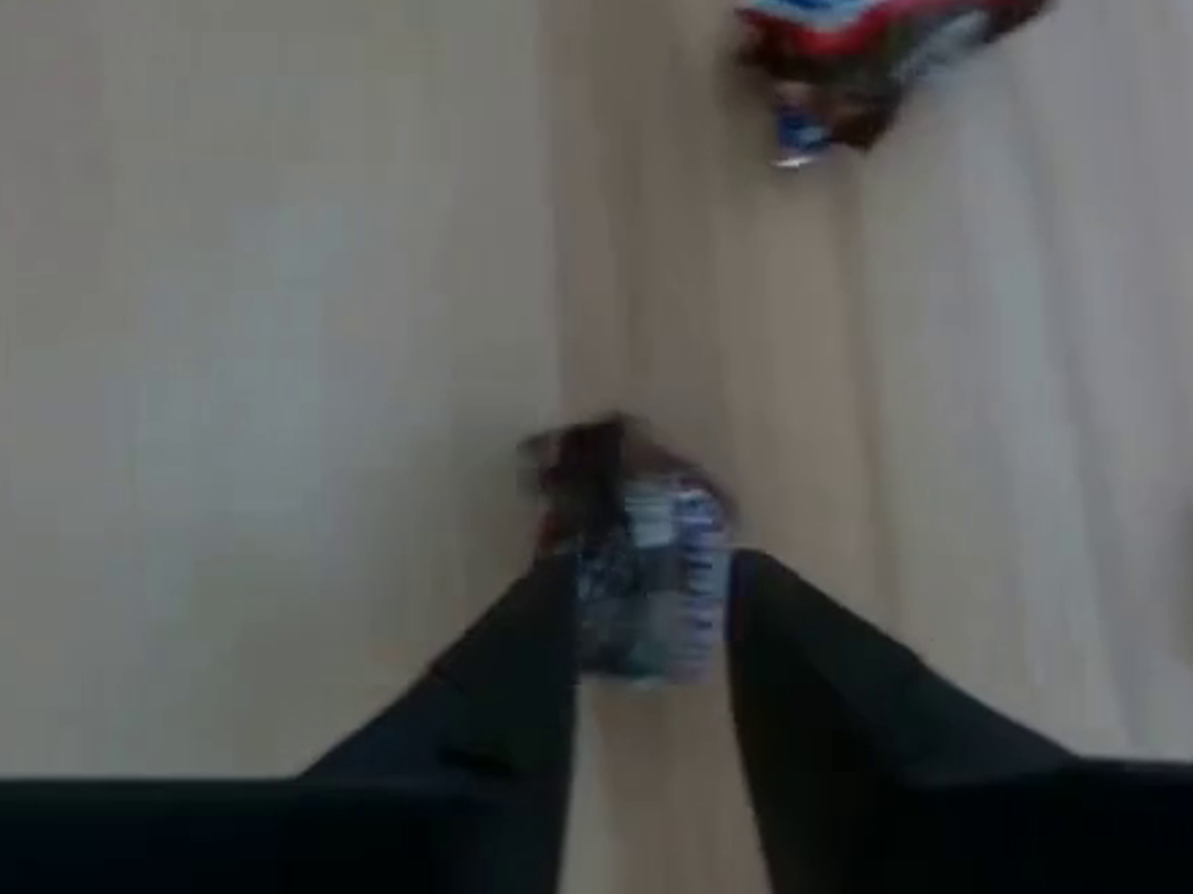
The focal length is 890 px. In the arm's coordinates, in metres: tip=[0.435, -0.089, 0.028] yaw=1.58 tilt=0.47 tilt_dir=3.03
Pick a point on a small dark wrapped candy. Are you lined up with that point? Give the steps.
Small dark wrapped candy: at (639, 569)
Spot straight below the gripper: (621, 587)
Offset right in the picture ≈ 0.003 m
Offset up in the picture ≈ 0.002 m
Picture right, in the arm's axes = (cos(yaw), sin(yaw)) = (cos(1.58), sin(1.58)) = (-0.009, 1.000)
Picture up, in the arm's axes = (-sin(yaw), cos(yaw)) = (-1.000, -0.009)
Move = offset right × picture right + offset up × picture up = 0.003 × (-0.009, 1.000) + 0.002 × (-1.000, -0.009) = (-0.002, 0.003) m
Target = tip + move = (0.435, -0.089) + (-0.002, 0.003) = (0.433, -0.086) m
Distance to move = √((-0.002)² + 0.003²) = 0.004 m
Lined up (within 0.02 m)? 0.004 < 0.02, so yes
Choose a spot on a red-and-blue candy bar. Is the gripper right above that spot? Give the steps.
Red-and-blue candy bar: at (884, 12)
Spot straight below the gripper: (621, 587)
Offset right in the picture ≈ 0.040 m
Offset up in the picture ≈ 0.083 m
Picture right, in the arm's axes = (cos(yaw), sin(yaw)) = (cos(1.58), sin(1.58)) = (-0.009, 1.000)
Picture up, in the arm's axes = (-sin(yaw), cos(yaw)) = (-1.000, -0.009)
Move = offset right × picture right + offset up × picture up = 0.040 × (-0.009, 1.000) + 0.083 × (-1.000, -0.009) = (-0.083, 0.039) m
Target = tip + move = (0.435, -0.089) + (-0.083, 0.039) = (0.352, -0.050) m
Distance to move = √((-0.083)² + 0.039²) = 0.092 m
Lined up (within 0.02 m)? 0.092 ≥ 0.02, so no
